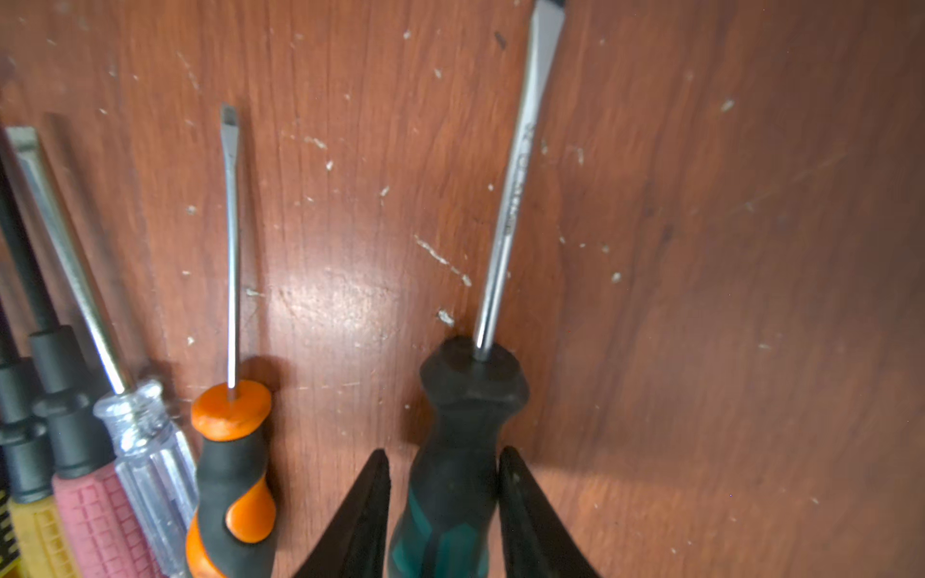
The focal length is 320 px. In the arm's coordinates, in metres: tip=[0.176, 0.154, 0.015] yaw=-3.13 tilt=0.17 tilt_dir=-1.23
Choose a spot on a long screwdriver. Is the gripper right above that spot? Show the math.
Long screwdriver: pixel (473, 380)
Where the gripper would land: (453, 471)
Error right in the image ~ 0.004 m
Error up in the image ~ 0.033 m
Image right, in the arm's axes = (cos(yaw), sin(yaw)) = (cos(-3.13), sin(-3.13)) = (-1.000, -0.012)
Image up, in the arm's axes = (-sin(yaw), cos(yaw)) = (0.012, -1.000)
Move = error right * image right + error up * image up = 0.004 * (-1.000, -0.012) + 0.033 * (0.012, -1.000) = (-0.004, -0.033) m
New position = tip + move = (0.176, 0.154) + (-0.004, -0.033) = (0.172, 0.121) m
Length of the move = sqrt((-0.004)**2 + (-0.033)**2) = 0.033 m
Lined up (within 0.02 m)? 0.033 >= 0.02, so no
